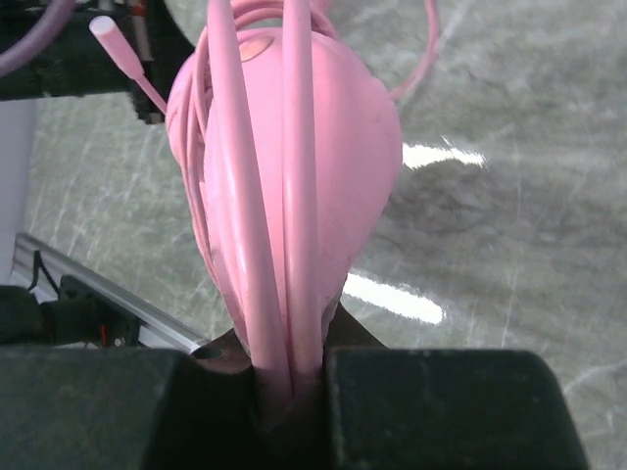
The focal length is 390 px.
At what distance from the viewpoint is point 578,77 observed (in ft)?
0.82

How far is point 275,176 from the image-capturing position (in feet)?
0.25

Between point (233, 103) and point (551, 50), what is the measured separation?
0.27 metres

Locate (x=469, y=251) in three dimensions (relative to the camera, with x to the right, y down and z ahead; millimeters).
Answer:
(111, 14, 287)

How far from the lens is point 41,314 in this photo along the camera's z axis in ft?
1.55

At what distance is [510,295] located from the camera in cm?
27.1

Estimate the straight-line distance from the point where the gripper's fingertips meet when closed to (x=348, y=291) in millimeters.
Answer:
195

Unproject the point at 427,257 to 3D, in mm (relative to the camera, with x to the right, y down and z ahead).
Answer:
(84, 19, 303)

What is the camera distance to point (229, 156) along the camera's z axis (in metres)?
0.07

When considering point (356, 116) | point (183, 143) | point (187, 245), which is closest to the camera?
point (356, 116)

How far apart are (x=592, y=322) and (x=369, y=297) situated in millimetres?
157

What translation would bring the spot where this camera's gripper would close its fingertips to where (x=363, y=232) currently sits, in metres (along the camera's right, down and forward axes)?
(0.016, -0.019, -0.053)

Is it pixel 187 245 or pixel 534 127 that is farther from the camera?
pixel 187 245

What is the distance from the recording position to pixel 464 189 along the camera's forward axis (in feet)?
0.95

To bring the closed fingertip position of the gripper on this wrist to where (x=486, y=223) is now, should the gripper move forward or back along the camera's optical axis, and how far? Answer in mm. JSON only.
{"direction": "forward", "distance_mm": 131}

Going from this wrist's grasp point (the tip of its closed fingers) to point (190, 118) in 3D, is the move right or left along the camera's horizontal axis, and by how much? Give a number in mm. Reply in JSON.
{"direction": "left", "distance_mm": 42}

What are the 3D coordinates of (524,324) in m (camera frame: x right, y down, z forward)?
(0.142, 0.064, 0.266)

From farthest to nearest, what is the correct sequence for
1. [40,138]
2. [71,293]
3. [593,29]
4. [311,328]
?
[40,138], [71,293], [593,29], [311,328]

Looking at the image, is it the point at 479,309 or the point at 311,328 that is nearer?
the point at 311,328

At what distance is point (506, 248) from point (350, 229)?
0.22 m

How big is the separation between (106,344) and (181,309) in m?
0.16

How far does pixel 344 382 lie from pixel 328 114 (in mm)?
72

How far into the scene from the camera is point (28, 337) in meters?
0.44

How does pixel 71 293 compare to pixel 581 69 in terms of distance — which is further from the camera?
pixel 71 293

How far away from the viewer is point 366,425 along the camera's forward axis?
3.0 centimetres

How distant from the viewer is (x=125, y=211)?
0.52m

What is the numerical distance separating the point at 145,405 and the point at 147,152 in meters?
0.53
